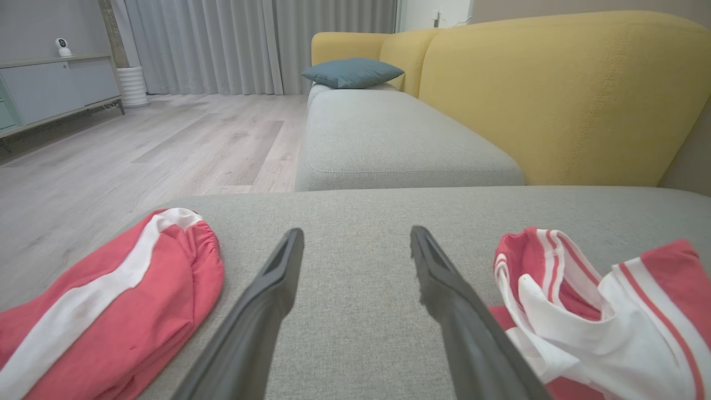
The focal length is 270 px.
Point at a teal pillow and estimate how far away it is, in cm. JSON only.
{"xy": [356, 73], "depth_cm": 156.4}
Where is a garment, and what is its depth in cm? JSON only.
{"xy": [95, 336], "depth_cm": 16.5}
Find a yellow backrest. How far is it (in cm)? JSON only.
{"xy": [579, 88], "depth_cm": 55.8}
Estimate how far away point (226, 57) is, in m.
3.192
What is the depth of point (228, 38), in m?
3.099
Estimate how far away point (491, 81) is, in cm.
86.0
